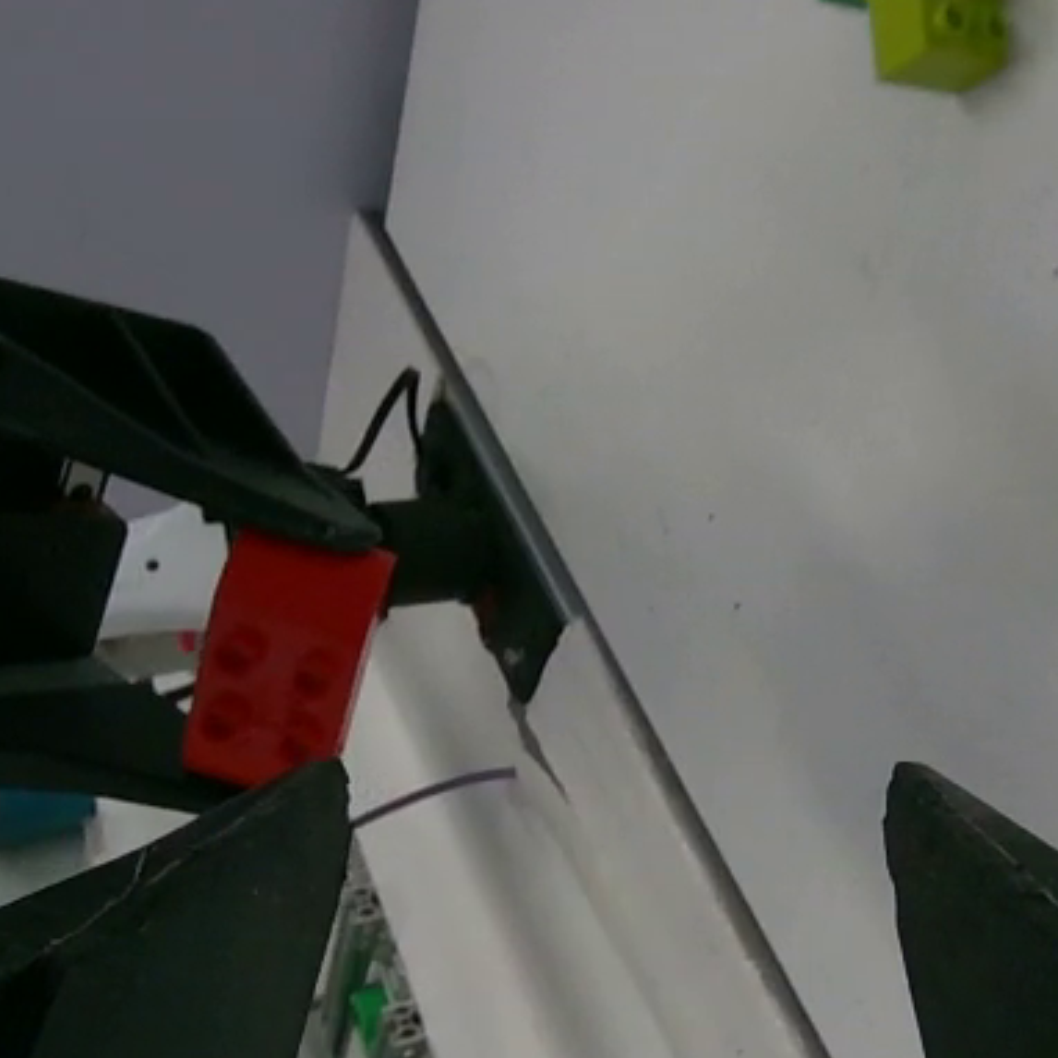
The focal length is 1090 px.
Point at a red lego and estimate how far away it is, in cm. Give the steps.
Position in the image: (294, 610)
Opposite edges: (206, 641), (357, 679)
Size in the image = √((357 - 206)² + (679 - 641)²) = 156 px
Real size ≈ 3.1 cm
Depth = focal length · real size / size in the image = 1090 · 3.1 / 156 = 21.7 cm
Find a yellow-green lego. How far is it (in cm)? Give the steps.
Position in the image: (937, 34)
Opposite edges: (873, 38), (1006, 38)
Size in the image = 1006 - 873 = 133 px
Real size ≈ 3.6 cm
Depth = focal length · real size / size in the image = 1090 · 3.6 / 133 = 29.5 cm
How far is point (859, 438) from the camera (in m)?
0.369
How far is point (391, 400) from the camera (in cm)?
71.5
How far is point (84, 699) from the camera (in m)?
0.256
